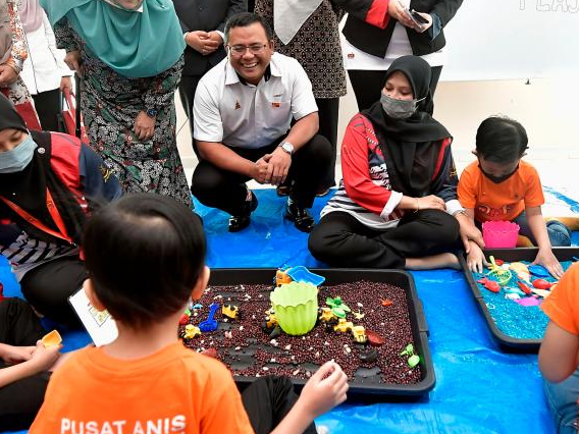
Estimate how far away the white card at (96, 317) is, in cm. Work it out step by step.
Edge pixels: (79, 289), (110, 343)
Physical size ≈ 17.7 cm
Size in the image = √((110 − 79)² + (343 − 289)²) = 62 px
Focal length ≈ 490 px
Depth = focal length × physical size ÷ size in the image = 490 × 17.7 ÷ 62 = 139.9 cm
